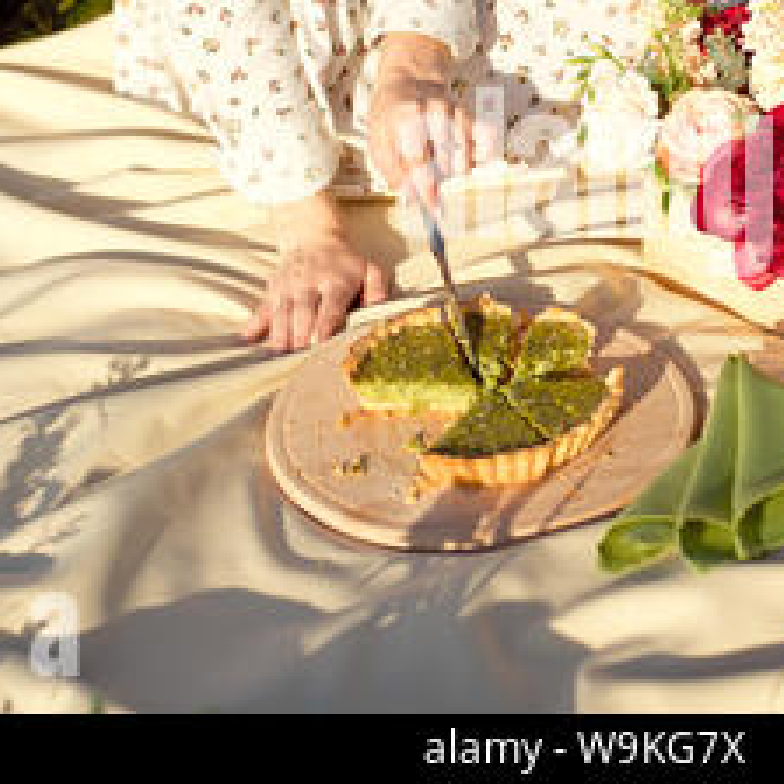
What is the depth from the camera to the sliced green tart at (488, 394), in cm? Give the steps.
Edge pixels: (346, 383), (624, 383)
Real size across the line of sight ≈ 34.3 cm
Size in pixels = 624 − 346 = 278 px
Focal length ≈ 1640 px
Distance from the camera = focal length × real size / size in pixels = 1640 × 34.3 / 278 = 202.3 cm
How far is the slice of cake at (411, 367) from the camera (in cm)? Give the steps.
Edge pixels: (347, 380), (476, 380)
Real size across the line of sight ≈ 15.9 cm
Size in pixels = 476 − 347 = 129 px
Distance from the camera = focal length × real size / size in pixels = 1640 × 15.9 / 129 = 202.1 cm
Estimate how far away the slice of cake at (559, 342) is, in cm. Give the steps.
Edge pixels: (518, 343), (596, 343)
Real size across the line of sight ≈ 9.9 cm
Size in pixels = 596 − 518 = 78 px
Distance from the camera = focal length × real size / size in pixels = 1640 × 9.9 / 78 = 208.2 cm
